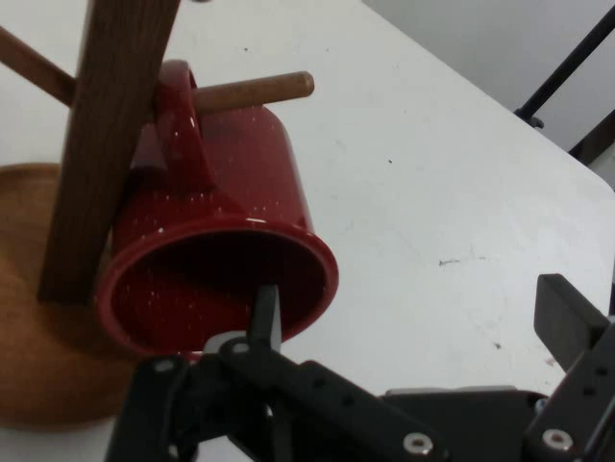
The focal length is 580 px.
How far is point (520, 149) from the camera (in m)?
0.592
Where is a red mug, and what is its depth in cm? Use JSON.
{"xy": [212, 225], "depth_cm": 21.0}
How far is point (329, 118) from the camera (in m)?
0.491
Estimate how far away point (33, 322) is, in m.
0.274
